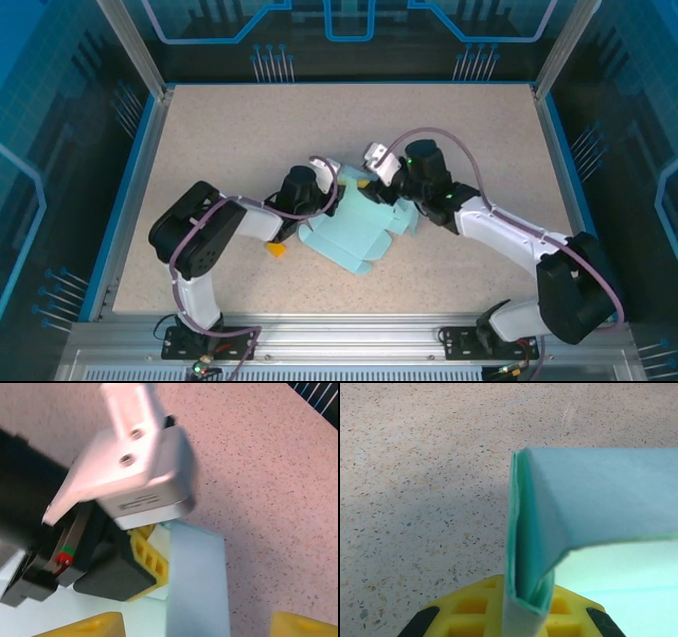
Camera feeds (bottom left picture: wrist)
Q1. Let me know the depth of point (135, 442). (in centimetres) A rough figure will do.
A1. The depth is 13 cm.

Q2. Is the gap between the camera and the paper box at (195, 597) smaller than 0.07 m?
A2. No.

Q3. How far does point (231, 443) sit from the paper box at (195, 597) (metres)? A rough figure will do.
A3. About 0.30 m, straight-line.

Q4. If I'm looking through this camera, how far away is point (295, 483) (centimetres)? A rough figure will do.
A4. Point (295, 483) sits about 38 cm away.

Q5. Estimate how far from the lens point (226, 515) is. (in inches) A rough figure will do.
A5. Looks like 13 in.

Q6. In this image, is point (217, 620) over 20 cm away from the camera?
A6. No.

